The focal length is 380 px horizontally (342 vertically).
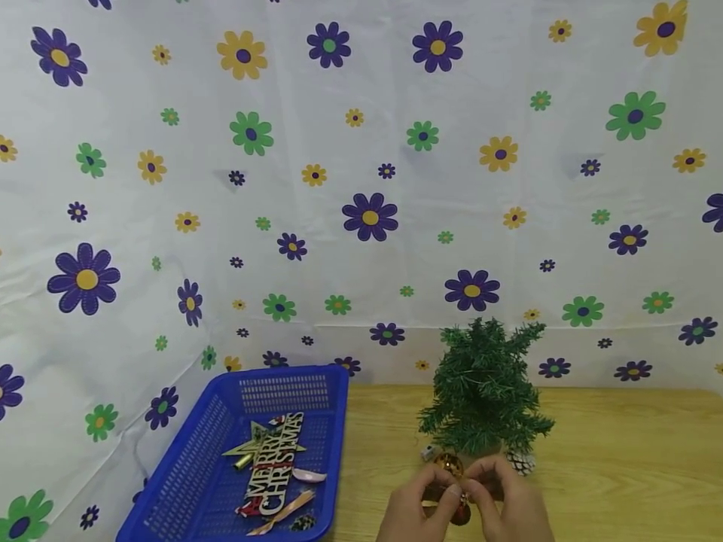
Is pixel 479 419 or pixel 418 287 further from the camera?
pixel 418 287

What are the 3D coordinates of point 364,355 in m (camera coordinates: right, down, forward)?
(0.009, 0.202, 0.829)

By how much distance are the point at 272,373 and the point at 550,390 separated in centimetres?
56.9

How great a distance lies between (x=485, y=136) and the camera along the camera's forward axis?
1.853 feet

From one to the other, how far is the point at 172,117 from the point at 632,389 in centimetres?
101.4

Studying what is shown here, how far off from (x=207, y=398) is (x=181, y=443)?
101 mm

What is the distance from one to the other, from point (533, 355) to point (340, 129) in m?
0.589

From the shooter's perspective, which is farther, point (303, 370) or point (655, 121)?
point (303, 370)

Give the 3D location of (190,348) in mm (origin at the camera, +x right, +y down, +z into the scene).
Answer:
(-299, 152, 715)

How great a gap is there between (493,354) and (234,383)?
1.713ft

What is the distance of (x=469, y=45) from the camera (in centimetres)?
51.7

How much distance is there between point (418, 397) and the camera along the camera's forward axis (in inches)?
31.50

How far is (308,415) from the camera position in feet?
2.583

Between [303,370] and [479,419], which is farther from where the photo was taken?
[303,370]

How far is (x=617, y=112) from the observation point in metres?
0.523

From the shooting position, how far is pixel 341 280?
29.04 inches

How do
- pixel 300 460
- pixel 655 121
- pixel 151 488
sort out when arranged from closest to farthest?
pixel 655 121
pixel 151 488
pixel 300 460

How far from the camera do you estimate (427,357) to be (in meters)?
0.791

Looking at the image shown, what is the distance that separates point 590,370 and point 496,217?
416 mm

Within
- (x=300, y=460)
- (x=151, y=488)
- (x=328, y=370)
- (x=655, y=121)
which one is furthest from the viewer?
(x=328, y=370)

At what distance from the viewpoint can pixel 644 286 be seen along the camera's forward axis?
2.074 feet

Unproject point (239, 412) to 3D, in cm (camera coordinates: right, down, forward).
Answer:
(-24.2, 31.7, 80.5)

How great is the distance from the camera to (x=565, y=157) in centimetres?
56.3
